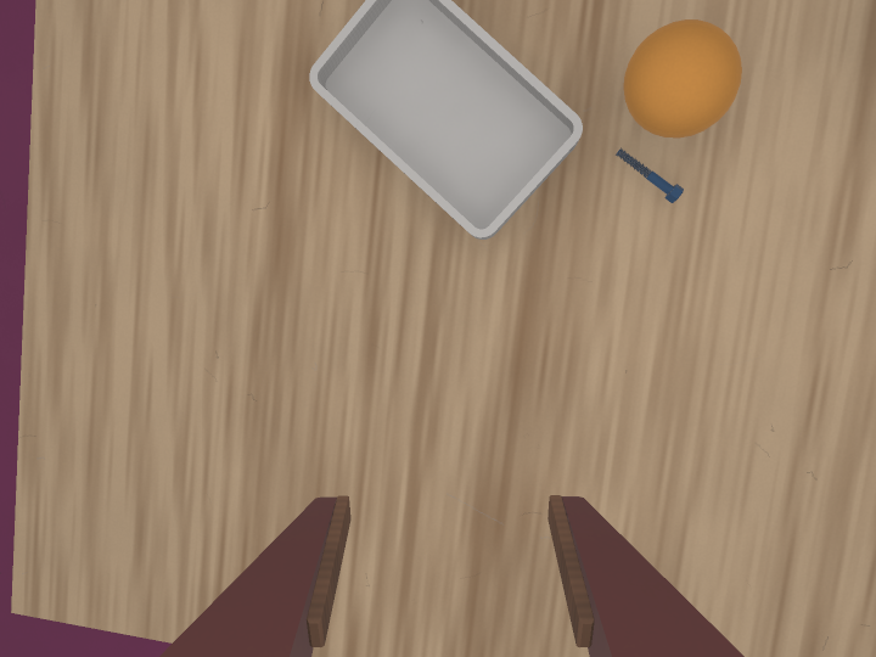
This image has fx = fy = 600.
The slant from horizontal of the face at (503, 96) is 0 deg.
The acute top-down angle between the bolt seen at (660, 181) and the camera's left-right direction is 38 deg.
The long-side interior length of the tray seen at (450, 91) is 7 cm.
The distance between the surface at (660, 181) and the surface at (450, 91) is 7 cm.
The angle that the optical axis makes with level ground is 81 deg.
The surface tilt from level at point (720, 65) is 25 deg.
